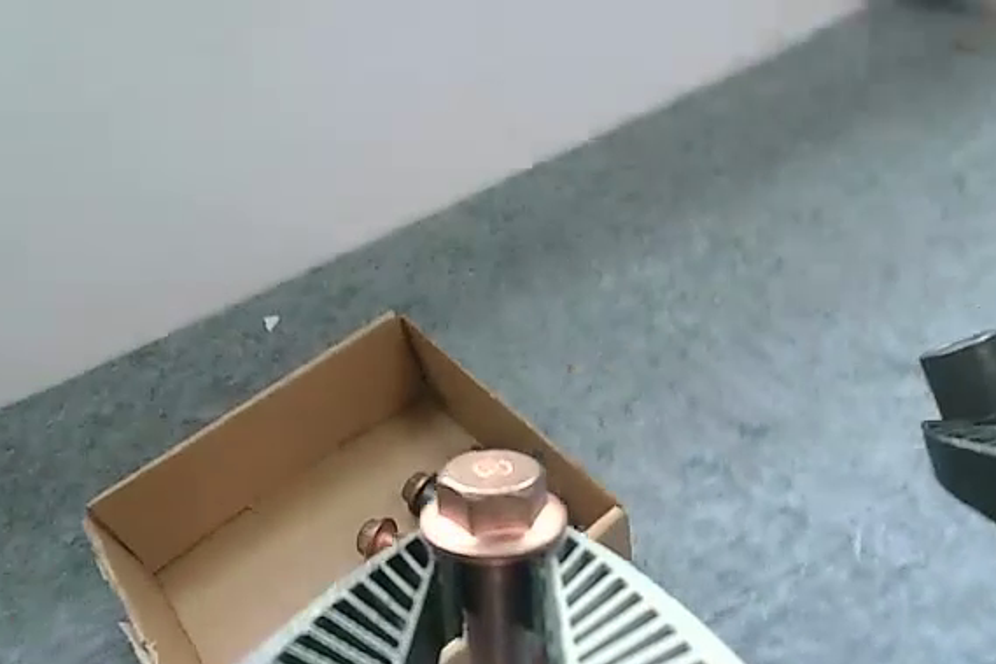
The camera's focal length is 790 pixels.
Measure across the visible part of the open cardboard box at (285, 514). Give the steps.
Real size ≈ 16.4 cm
Endpoints: (106, 578), (531, 427)
Size in the image = √((531 - 106)² + (578 - 427)²) = 451 px
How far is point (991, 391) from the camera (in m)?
0.182
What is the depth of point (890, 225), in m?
0.405
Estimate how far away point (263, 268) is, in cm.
45.7
